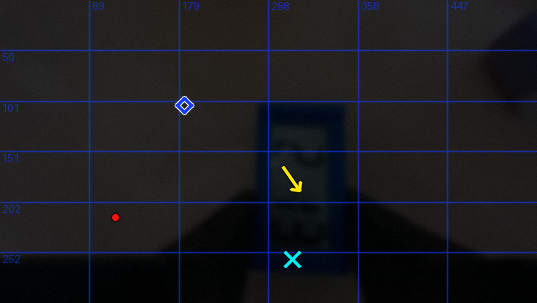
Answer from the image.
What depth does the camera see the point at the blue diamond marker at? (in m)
0.127 m
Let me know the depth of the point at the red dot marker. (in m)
0.116 m
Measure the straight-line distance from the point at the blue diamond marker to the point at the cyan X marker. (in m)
0.083 m
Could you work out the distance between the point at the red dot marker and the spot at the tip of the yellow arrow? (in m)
0.080 m
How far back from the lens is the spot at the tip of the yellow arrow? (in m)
0.097 m
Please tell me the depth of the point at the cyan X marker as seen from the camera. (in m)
0.088 m
